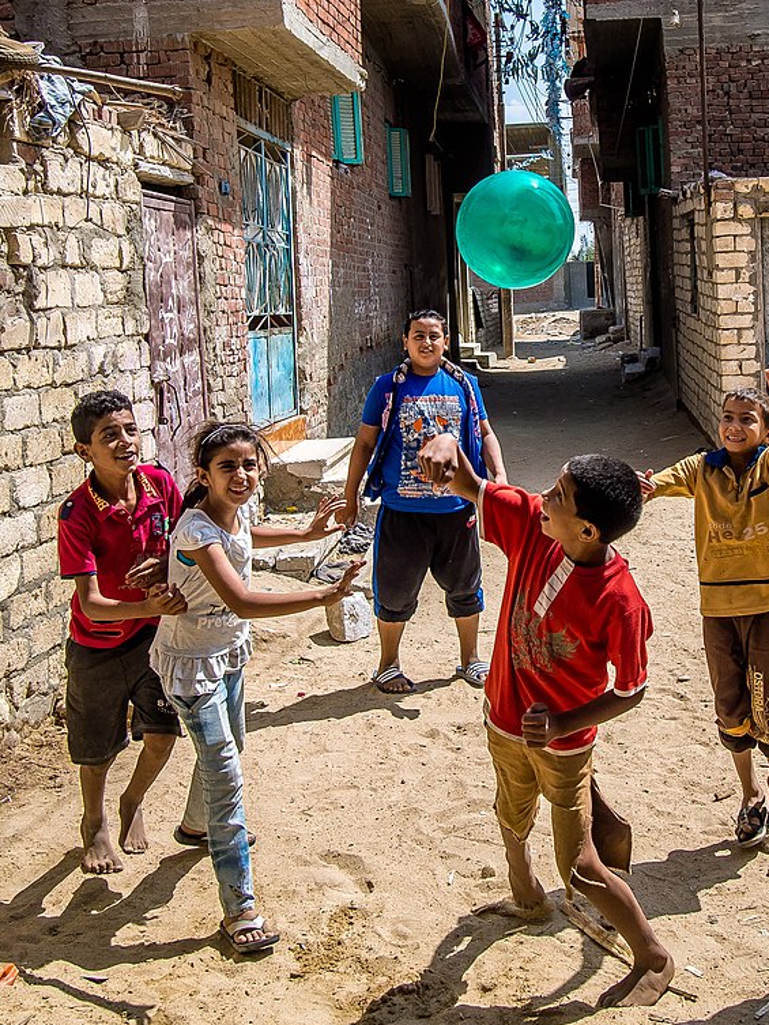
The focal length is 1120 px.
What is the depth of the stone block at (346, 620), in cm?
638.7
